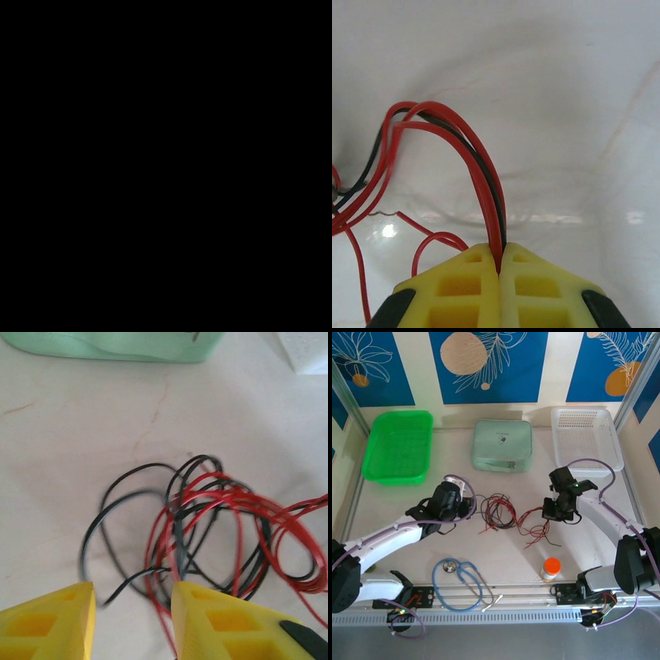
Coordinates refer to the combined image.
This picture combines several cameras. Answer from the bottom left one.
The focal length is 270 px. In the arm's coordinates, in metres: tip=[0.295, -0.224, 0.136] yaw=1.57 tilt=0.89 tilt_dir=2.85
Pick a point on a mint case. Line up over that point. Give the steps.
Mint case: at (114, 343)
Spot straight below the gripper: (80, 601)
Error right in the image: about 0.010 m
Error up in the image: about 0.220 m
Image right, in the arm's axes = (cos(yaw), sin(yaw)) = (cos(1.57), sin(1.57)) = (0.001, 1.000)
Image up, in the arm's axes = (-sin(yaw), cos(yaw)) = (-1.000, 0.001)
Move = error right * image right + error up * image up = 0.010 * (0.001, 1.000) + 0.220 * (-1.000, 0.001) = (-0.220, 0.010) m
New position = tip + move = (0.295, -0.224) + (-0.220, 0.010) = (0.075, -0.214) m
Length of the move = sqrt((-0.220)^2 + 0.010^2) = 0.220 m
Lined up before the move (within 0.02 m)? 0.220 >= 0.02, so no
